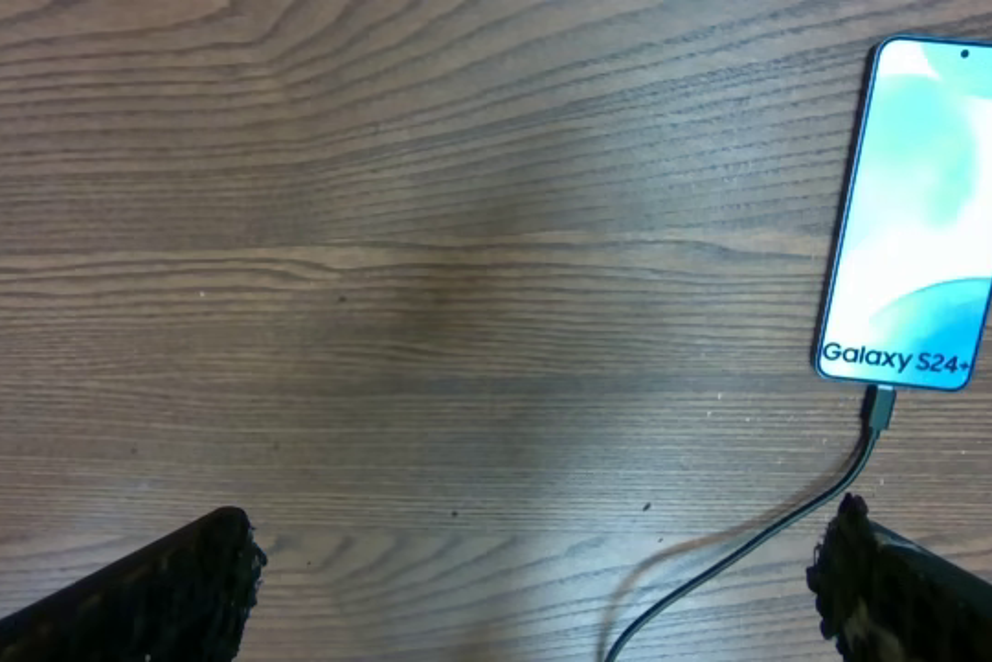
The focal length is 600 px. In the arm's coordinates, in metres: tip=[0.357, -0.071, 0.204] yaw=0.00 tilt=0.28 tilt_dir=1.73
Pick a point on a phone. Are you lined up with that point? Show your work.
Phone: at (956, 91)
Where the gripper would land: (565, 325)
Offset right in the image ~ 0.173 m
Offset up in the image ~ 0.111 m
Image right, in the arm's axes = (cos(yaw), sin(yaw)) = (cos(0.00), sin(0.00)) = (1.000, 0.000)
Image up, in the arm's axes = (-sin(yaw), cos(yaw)) = (0.000, 1.000)
Move = offset right * image right + offset up * image up = 0.173 * (1.000, 0.000) + 0.111 * (0.000, 1.000) = (0.173, 0.111) m
Target = tip + move = (0.357, -0.071) + (0.173, 0.111) = (0.530, 0.040) m
Length of the move = sqrt(0.173**2 + 0.111**2) = 0.206 m
Lined up (within 0.02 m)? 0.206 >= 0.02, so no
